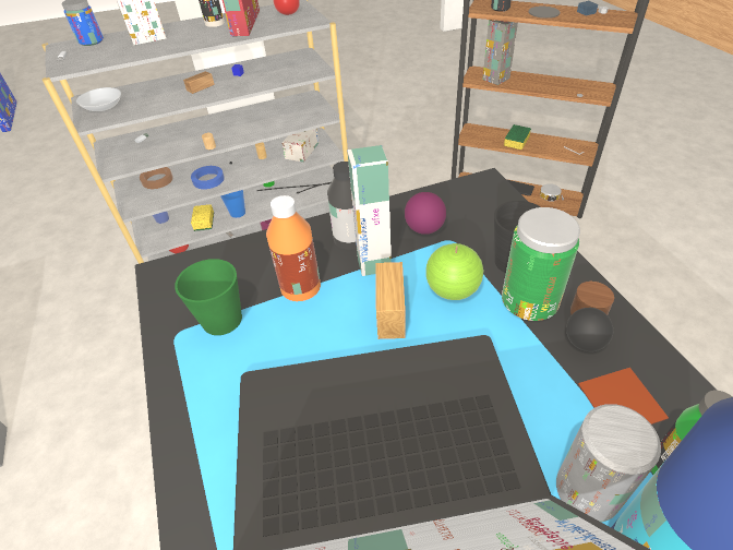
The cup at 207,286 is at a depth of 70.8 cm.
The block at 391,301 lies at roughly 64.8 cm from the camera.
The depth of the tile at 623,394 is 59.5 cm.
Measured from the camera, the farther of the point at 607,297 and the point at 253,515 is the point at 607,297.
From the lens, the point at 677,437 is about 47.9 cm away.
